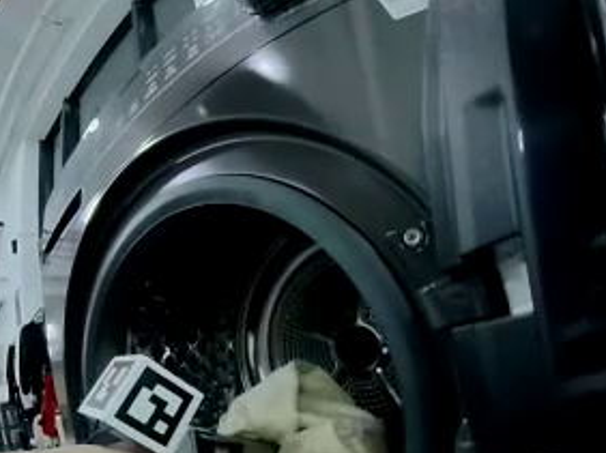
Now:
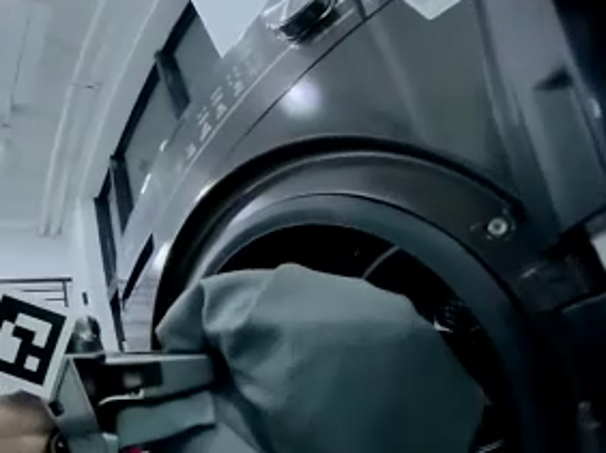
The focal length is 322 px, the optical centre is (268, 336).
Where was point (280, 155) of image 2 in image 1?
[220, 128]
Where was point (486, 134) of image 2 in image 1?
[416, 142]
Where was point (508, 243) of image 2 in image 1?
[418, 255]
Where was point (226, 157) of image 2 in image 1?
[167, 121]
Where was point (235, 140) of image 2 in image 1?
[178, 105]
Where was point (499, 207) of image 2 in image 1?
[418, 217]
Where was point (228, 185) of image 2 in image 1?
[164, 150]
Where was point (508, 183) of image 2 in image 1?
[426, 195]
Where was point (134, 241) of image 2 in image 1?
[63, 192]
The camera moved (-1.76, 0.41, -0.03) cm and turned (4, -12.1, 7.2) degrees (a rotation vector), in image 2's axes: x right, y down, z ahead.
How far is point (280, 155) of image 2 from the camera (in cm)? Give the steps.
In image 1: (220, 128)
Lens distortion: too large to triangulate
Estimated depth ≈ 22.9 cm
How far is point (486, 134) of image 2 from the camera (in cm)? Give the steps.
In image 1: (416, 142)
Lens distortion: too large to triangulate
Estimated depth ≈ 12.8 cm
